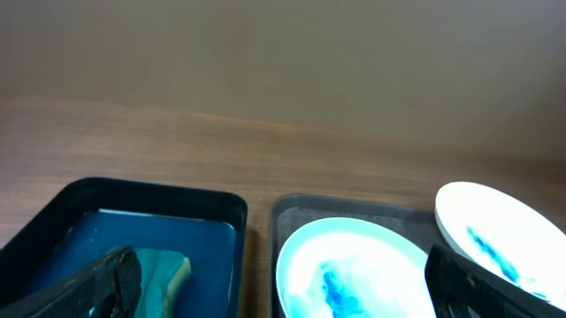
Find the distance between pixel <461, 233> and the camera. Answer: 15 inches.
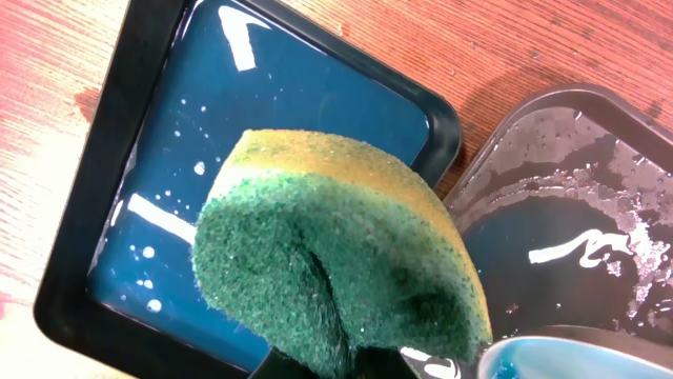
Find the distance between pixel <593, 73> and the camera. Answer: 8 inches.
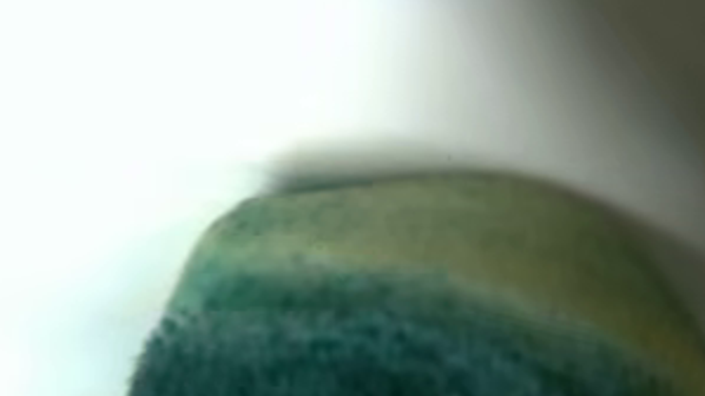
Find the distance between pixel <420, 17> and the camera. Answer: 3 inches.
